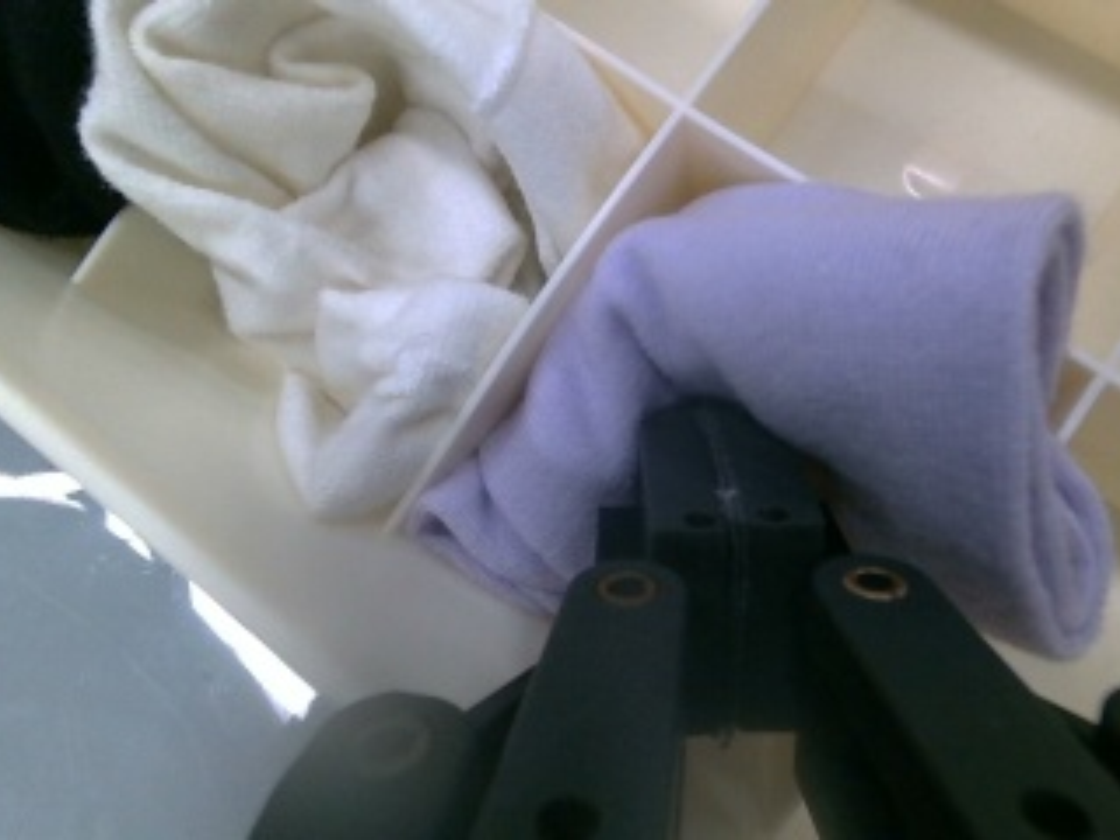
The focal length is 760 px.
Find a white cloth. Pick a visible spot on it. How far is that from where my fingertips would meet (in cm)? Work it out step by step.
Where the fingertips would meet: pixel (696, 463), depth ≈ 11.2 cm
White cloth: pixel (341, 134), depth ≈ 9.7 cm
Forward = object depth − fingertip depth = 9.7 − 11.2 = -1.5 cm
Right of the fingertips ≈ -4.7 cm
Down from the fingertips ≈ -4.3 cm
Distance = √(forward² + right² + down²) = √((-1.5)² + (-4.7)² + (-4.3)²) = 6.5 cm
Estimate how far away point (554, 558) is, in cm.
8.7
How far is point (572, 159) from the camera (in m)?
0.092
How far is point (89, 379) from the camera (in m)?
0.082
